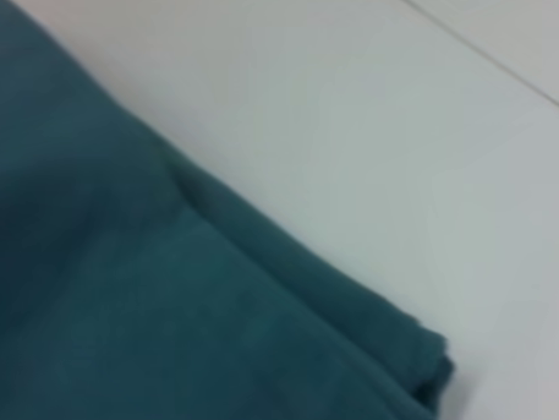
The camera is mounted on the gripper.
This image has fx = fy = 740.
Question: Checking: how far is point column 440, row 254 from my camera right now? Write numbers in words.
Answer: Thirty centimetres.

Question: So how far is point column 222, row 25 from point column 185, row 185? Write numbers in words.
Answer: Eleven centimetres.

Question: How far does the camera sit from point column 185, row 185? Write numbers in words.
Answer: Twenty-six centimetres.

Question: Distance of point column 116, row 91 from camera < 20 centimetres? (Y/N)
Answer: N.

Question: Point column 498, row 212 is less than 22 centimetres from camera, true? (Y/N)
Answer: N.

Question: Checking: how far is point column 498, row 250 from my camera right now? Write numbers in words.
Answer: Thirty centimetres.

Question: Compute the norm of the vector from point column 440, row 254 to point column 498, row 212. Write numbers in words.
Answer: Four centimetres.

